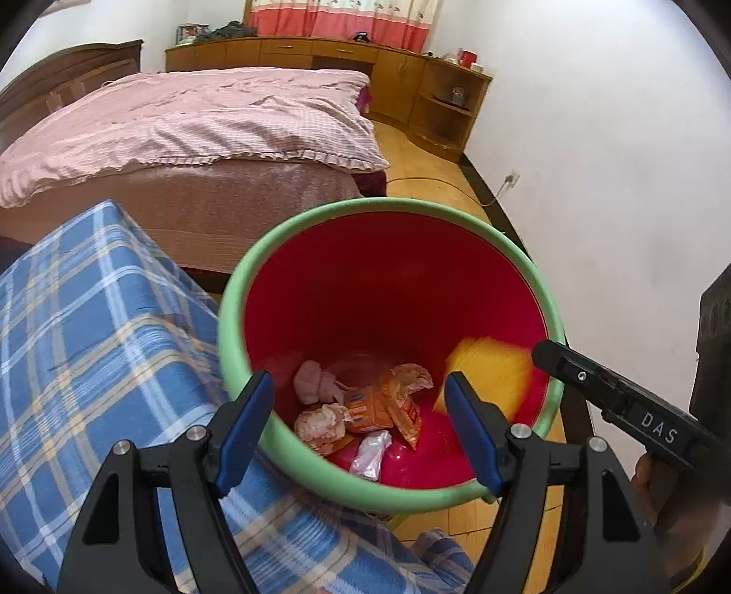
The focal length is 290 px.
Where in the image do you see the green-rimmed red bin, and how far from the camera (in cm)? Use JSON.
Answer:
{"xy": [464, 253], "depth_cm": 26.1}

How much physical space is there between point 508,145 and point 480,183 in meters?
0.368

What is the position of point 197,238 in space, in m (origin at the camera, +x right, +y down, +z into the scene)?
(-0.422, -0.149, 0.623)

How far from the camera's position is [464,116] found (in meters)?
1.862

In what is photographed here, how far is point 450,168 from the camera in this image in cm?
197.2

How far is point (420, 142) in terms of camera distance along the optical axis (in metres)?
2.105

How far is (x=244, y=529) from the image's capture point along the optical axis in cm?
9.6

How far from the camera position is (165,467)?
2.20 inches

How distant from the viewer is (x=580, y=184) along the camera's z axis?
2.748 ft

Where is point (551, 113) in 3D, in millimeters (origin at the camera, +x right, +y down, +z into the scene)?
(905, -891, 957)

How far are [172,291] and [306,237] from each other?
140mm

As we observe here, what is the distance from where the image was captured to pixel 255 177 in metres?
0.542

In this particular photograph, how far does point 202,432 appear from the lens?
68 millimetres

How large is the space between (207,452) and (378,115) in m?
2.934

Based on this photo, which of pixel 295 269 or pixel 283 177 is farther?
pixel 283 177

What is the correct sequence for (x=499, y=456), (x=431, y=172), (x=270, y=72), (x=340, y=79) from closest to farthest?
(x=499, y=456) → (x=340, y=79) → (x=270, y=72) → (x=431, y=172)

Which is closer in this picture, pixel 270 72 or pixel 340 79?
pixel 340 79

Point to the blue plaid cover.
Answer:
(86,328)

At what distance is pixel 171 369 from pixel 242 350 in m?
0.060
